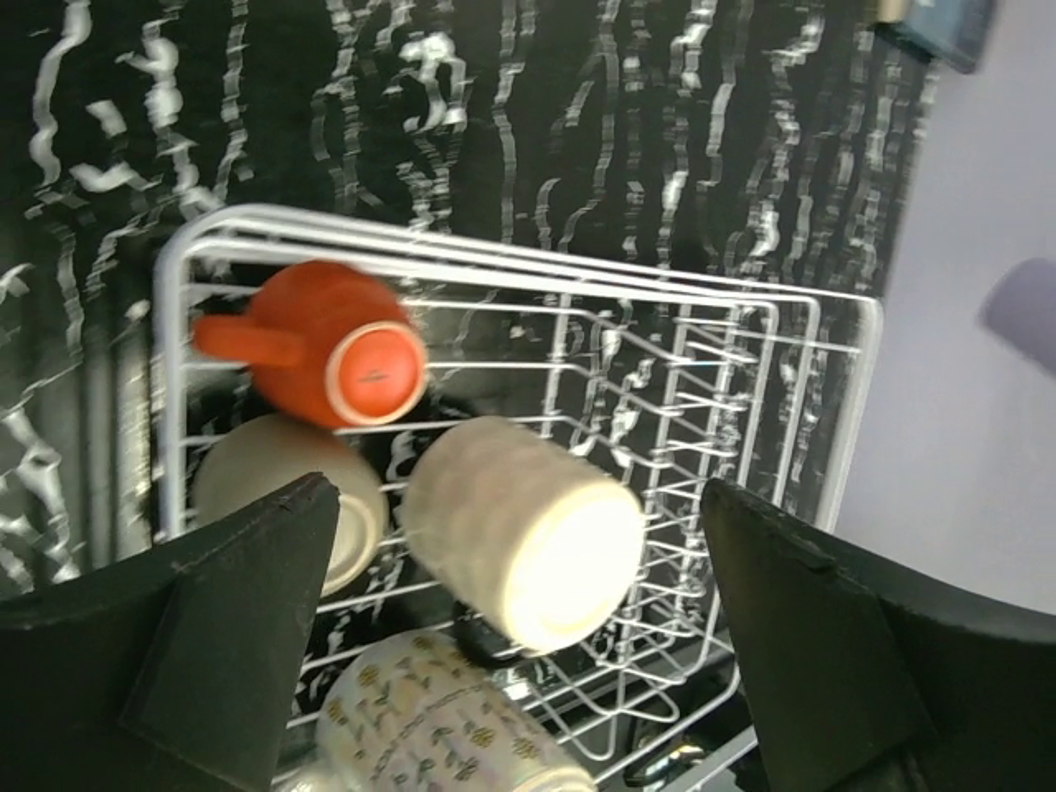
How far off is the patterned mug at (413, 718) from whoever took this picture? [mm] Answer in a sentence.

The patterned mug at (413, 718) is at a depth of 283 mm.

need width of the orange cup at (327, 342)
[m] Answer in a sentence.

The estimated width of the orange cup at (327, 342) is 0.072 m.

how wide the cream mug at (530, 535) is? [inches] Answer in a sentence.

Edge to edge, the cream mug at (530, 535) spans 3.1 in.

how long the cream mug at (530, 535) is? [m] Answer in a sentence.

The real-world length of the cream mug at (530, 535) comes to approximately 0.115 m.

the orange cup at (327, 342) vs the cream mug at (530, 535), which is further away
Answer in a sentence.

Of the orange cup at (327, 342) and the cream mug at (530, 535), the one farther from the camera is the cream mug.

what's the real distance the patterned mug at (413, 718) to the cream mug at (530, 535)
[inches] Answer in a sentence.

The Euclidean distance from the patterned mug at (413, 718) to the cream mug at (530, 535) measures 4.1 in.

